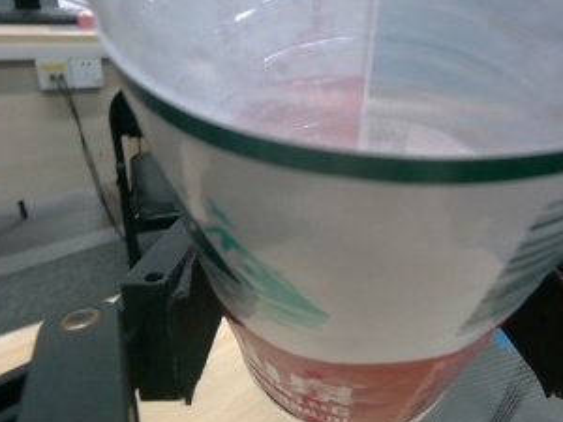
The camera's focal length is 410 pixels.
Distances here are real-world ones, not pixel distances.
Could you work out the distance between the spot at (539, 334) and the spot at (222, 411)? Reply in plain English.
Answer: The distance is about 30.3cm.
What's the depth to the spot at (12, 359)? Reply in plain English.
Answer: Estimated at 36.4cm.
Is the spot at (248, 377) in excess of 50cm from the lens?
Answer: no
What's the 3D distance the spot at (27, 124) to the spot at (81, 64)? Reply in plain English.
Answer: The distance is about 23.4cm.
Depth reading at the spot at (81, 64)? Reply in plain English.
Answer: Maybe 121.9cm.
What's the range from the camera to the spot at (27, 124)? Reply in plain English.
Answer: Roughly 122.6cm.
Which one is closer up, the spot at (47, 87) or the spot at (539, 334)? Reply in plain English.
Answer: Pretty sure it's the spot at (539, 334).
